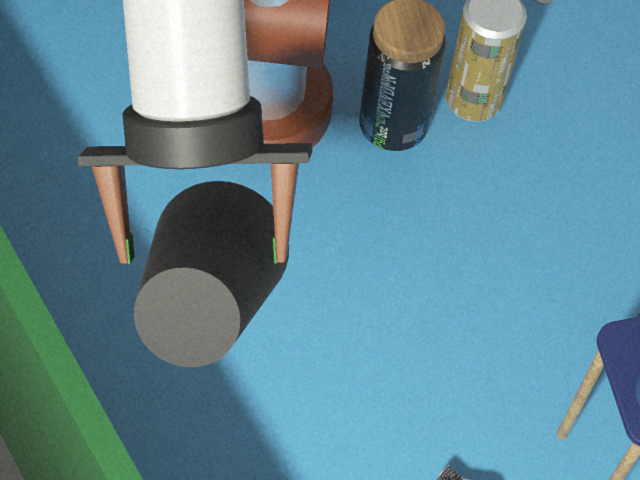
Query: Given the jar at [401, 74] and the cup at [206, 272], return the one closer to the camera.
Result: The cup sits closer.
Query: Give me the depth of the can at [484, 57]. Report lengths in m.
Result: The camera is 1.26 meters from the can at [484, 57].
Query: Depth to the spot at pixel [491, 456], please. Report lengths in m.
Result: Its depth is about 1.20 meters.
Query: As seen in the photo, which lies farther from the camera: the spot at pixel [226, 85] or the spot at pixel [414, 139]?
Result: The farther one is the spot at pixel [414, 139].
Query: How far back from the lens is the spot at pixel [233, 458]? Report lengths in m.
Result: Its depth is about 1.19 meters.
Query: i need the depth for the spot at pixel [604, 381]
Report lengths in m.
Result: Estimated at 1.24 meters.
